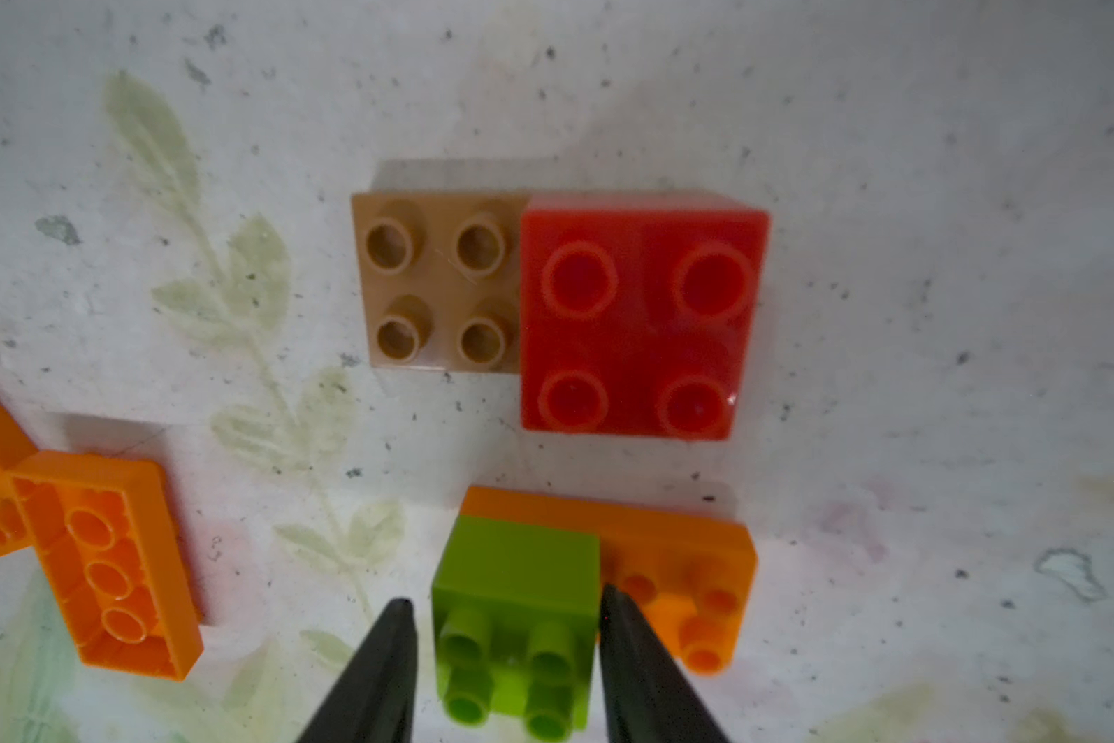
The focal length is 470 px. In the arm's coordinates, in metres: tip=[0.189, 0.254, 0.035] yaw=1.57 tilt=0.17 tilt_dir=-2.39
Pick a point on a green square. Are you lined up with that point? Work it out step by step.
Green square: pixel (513, 583)
Where the gripper would land: (506, 623)
Offset right in the image ~ 0.001 m
Offset up in the image ~ 0.010 m
Image right, in the arm's axes = (cos(yaw), sin(yaw)) = (cos(1.57), sin(1.57)) = (0.001, 1.000)
Image up, in the arm's axes = (-sin(yaw), cos(yaw)) = (-1.000, 0.001)
Move = offset right * image right + offset up * image up = 0.001 * (0.001, 1.000) + 0.010 * (-1.000, 0.001) = (-0.010, 0.001) m
Target = tip + move = (0.189, 0.254) + (-0.010, 0.001) = (0.179, 0.255) m
Length of the move = sqrt((-0.010)**2 + 0.001**2) = 0.010 m
Lined up (within 0.02 m)? 0.010 < 0.02, so yes
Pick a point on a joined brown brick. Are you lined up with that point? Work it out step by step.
Joined brown brick: pixel (433, 279)
Where the gripper would land: (506, 623)
Offset right in the image ~ -0.015 m
Offset up in the image ~ 0.063 m
Image right, in the arm's axes = (cos(yaw), sin(yaw)) = (cos(1.57), sin(1.57)) = (0.001, 1.000)
Image up, in the arm's axes = (-sin(yaw), cos(yaw)) = (-1.000, 0.001)
Move = offset right * image right + offset up * image up = -0.015 * (0.001, 1.000) + 0.063 * (-1.000, 0.001) = (-0.063, -0.015) m
Target = tip + move = (0.189, 0.254) + (-0.063, -0.015) = (0.126, 0.239) m
Length of the move = sqrt((-0.063)**2 + (-0.015)**2) = 0.065 m
Lined up (within 0.02 m)? 0.065 >= 0.02, so no
